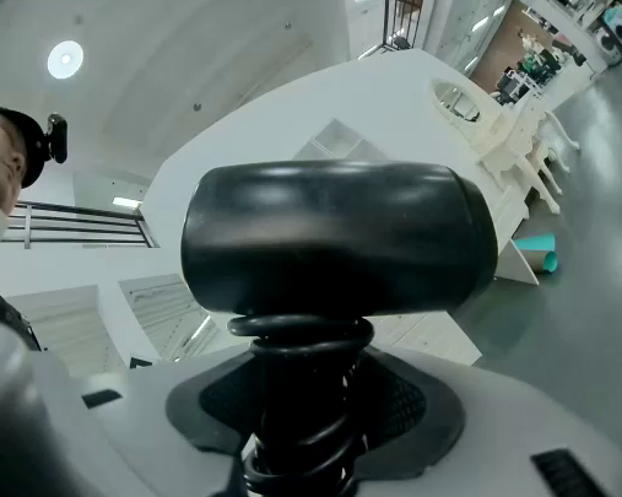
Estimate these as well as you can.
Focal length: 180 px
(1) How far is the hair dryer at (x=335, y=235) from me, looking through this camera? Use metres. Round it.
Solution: 0.06
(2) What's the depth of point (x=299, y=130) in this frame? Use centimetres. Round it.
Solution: 160
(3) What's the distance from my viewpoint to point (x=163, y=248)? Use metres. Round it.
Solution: 2.04
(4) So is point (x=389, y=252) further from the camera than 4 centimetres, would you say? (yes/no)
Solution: yes
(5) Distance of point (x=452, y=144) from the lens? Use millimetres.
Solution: 1321
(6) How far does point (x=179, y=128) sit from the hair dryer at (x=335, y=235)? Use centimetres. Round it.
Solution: 526
